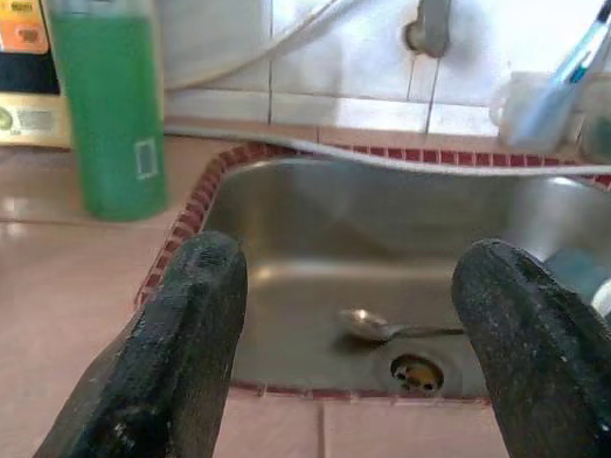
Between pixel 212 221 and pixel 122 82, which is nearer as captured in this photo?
pixel 122 82

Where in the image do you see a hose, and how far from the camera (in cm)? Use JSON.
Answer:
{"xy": [289, 34], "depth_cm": 50.9}

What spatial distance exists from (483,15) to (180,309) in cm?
54.7

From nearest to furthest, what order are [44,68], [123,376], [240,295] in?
[123,376] < [240,295] < [44,68]

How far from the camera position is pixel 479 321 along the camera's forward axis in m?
0.09

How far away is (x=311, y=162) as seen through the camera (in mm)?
496

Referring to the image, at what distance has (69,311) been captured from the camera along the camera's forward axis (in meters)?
0.25

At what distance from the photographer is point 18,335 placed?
9.12 inches

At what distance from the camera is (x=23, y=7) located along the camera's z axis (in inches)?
13.35

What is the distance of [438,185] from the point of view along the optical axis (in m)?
0.51

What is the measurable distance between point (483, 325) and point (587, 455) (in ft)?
0.11

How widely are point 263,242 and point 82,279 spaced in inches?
9.79

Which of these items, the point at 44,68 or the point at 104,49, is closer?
the point at 104,49

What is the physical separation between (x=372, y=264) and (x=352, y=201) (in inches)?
3.25

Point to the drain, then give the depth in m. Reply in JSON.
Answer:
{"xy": [415, 374], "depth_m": 0.458}

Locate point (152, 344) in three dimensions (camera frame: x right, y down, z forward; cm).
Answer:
(-2.1, 1.6, 6.5)

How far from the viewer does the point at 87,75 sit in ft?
0.94

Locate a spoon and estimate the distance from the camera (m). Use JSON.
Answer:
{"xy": [379, 325], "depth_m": 0.490}

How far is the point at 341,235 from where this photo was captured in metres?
0.54

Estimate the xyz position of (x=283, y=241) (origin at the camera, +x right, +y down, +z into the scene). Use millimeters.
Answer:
(-24, 13, 521)
